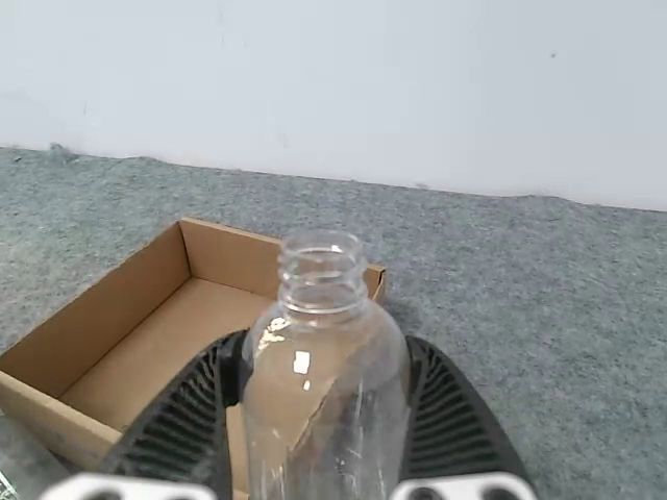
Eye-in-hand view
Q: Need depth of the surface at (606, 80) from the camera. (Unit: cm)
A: Somewhere near 38.5 cm.
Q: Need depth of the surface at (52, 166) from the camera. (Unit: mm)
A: It's 538 mm away.
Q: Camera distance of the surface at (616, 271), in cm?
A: About 36.2 cm.
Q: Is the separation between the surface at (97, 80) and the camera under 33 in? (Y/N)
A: Y
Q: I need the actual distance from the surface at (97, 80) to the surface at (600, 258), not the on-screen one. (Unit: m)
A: roughly 0.500 m
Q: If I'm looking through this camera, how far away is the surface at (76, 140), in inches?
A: The camera is 21.1 in from the surface at (76, 140).
